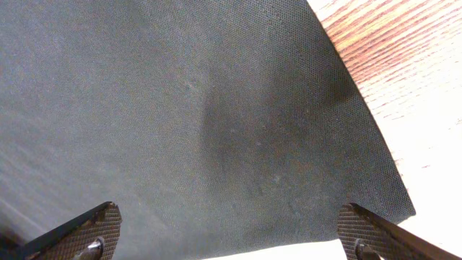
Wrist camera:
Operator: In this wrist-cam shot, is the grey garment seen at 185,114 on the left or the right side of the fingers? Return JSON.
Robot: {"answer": "left"}
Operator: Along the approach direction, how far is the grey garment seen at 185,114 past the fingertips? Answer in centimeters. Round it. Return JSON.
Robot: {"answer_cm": 8}
